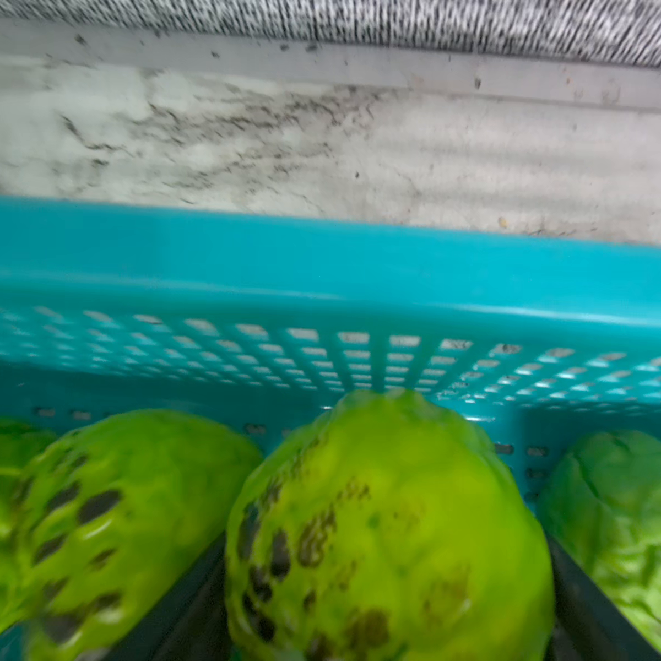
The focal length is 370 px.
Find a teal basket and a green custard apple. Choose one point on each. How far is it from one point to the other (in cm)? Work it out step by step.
Teal basket: at (54, 313), depth ~ 7.3 cm
Green custard apple: at (388, 549), depth ~ 5.7 cm
Gap in the image plane ~ 7.5 cm
Depth gap = 7.3 - 5.7 = 1.6 cm
Total distance = sqrt(gap in the image plane**2 + depth gap**2) = sqrt(7.5**2 + 1.6**2) = 7.7 cm
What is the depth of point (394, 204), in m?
0.152
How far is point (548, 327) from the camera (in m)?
0.065
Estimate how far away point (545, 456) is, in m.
0.152
